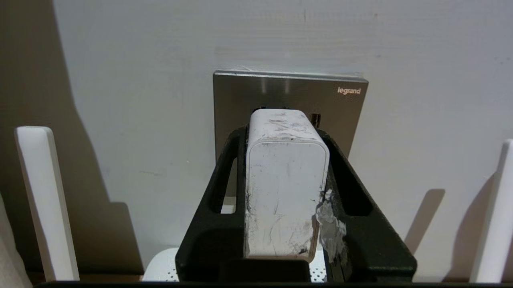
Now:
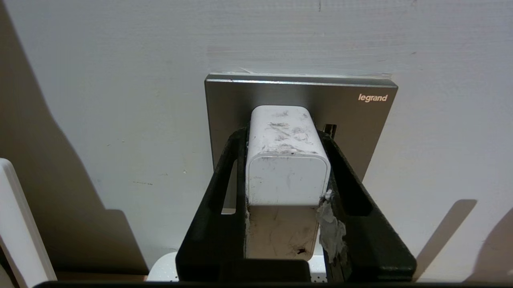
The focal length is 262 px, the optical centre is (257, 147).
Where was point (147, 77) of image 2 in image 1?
[164, 73]
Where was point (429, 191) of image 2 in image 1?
[403, 181]
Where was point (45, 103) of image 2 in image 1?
[71, 94]
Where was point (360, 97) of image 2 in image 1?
[339, 90]
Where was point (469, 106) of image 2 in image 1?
[426, 101]
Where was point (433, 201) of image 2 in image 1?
[408, 191]
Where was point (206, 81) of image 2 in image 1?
[214, 74]
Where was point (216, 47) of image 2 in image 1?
[223, 48]
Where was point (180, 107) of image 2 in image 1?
[190, 100]
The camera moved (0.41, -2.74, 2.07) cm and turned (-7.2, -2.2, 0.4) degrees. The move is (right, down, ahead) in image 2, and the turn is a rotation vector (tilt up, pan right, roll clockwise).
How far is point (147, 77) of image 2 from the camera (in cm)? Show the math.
Match in image 1: (164, 73)
Lens distortion: small
With the camera's turn undone = (164, 73) rotated by (7.2, 2.2, -0.4) degrees = (171, 38)
Disparity in y = 38 − 77 = -39 px
Pixels from centre = 38 − 147 = -109 px
Depth = (focal length × move down − pixels from centre × move ahead) ÷ disparity = (262 × (-2.74) − (-109) × 2.07) ÷ (-39) = (-717.88 − (-225.63)) ÷ (-39) = -492.25 ÷ (-39) = 12.6 cm
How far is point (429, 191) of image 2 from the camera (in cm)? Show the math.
Match in image 1: (403, 181)
Lens distortion: small
With the camera's turn undone = (403, 181) rotated by (7.2, 2.2, -0.4) degrees = (415, 147)
Disparity in y = 147 − 191 = -44 px
Pixels from centre = 147 − 147 = 0 px
Depth = (focal length × move down − pixels from centre × move ahead) ÷ disparity = (262 × (-2.74) − 0 × 2.07) ÷ (-44) = (-717.88 − 0) ÷ (-44) = -717.88 ÷ (-44) = 16.3 cm
